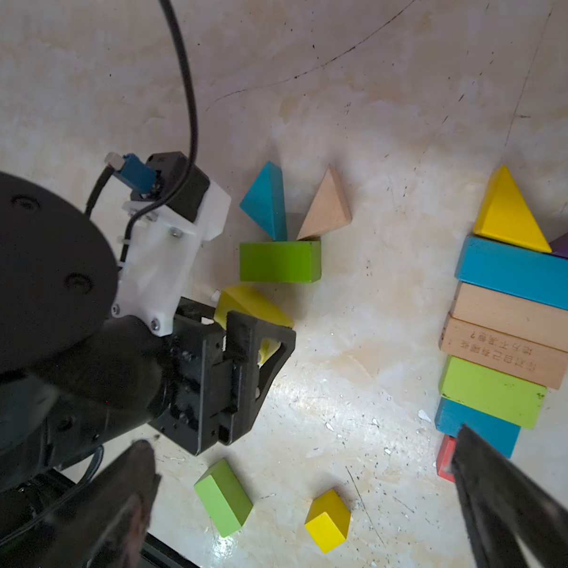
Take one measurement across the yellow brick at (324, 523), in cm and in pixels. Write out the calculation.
True size ≈ 3.5 cm
Endpoints: (310, 533), (347, 508)
Apparent size = √((347 − 310)² + (533 − 508)²) = 45 px
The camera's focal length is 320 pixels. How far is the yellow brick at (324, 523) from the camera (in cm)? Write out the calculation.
Distance = focal length × true size ÷ apparent size = 320 × 3.5 ÷ 45 = 24.9 cm
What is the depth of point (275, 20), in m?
0.27
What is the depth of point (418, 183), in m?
0.24
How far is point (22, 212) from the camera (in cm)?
9.2
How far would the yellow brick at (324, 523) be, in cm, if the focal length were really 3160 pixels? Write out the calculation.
Distance = focal length × true size ÷ apparent size = 3160 × 3.5 ÷ 45 = 245.8 cm
